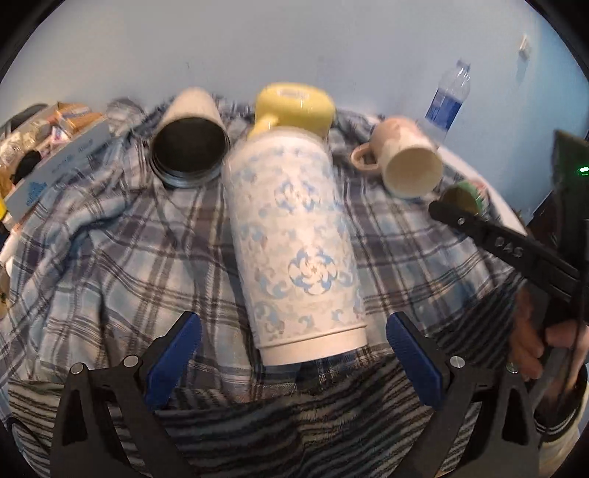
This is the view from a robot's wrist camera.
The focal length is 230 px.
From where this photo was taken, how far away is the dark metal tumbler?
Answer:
214 millimeters
